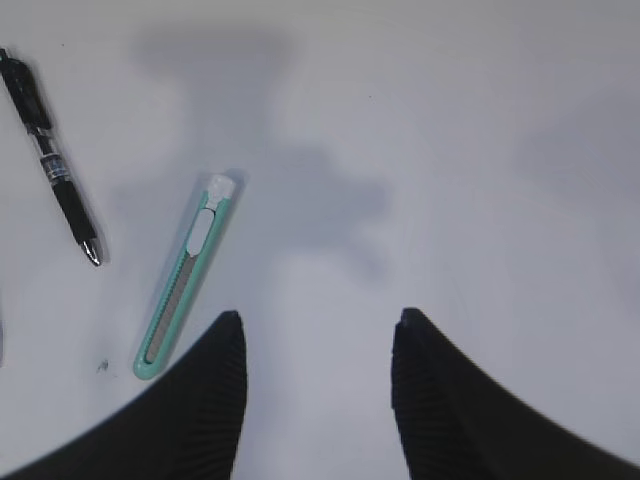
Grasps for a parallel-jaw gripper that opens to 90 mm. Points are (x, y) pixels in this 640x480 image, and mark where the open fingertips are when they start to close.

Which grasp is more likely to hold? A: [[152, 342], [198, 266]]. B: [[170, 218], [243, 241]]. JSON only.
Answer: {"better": "B", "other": "too_narrow"}

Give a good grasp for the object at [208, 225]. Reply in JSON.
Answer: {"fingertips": [[157, 264], [215, 288]]}

